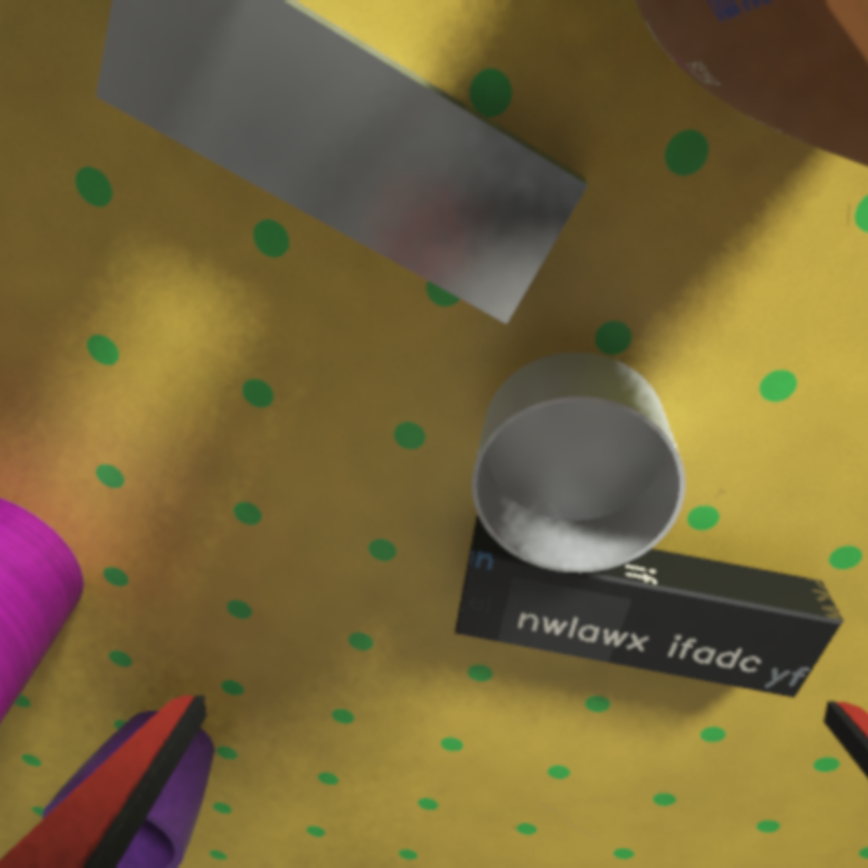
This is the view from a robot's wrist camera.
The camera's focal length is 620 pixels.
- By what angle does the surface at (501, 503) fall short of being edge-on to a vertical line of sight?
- About 2°.
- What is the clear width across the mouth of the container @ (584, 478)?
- About 1.7 inches.
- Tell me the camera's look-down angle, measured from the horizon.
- About 59°.
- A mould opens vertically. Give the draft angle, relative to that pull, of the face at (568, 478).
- About 90°.
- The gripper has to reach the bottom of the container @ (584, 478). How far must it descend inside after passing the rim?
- About 0.7 inches.
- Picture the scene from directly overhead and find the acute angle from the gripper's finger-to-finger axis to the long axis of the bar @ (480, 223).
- About 27°.
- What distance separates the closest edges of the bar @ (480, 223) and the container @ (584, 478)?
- About 0.6 inches.
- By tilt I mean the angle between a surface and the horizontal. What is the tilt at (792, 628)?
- About 0°.
